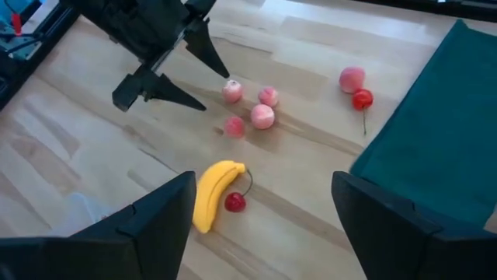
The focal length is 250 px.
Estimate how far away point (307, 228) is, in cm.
28.9
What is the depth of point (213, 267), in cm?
30.2
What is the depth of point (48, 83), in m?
0.544
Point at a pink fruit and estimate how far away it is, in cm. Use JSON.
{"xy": [352, 78], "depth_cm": 31.6}
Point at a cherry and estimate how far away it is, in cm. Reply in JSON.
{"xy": [362, 99], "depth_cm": 30.8}
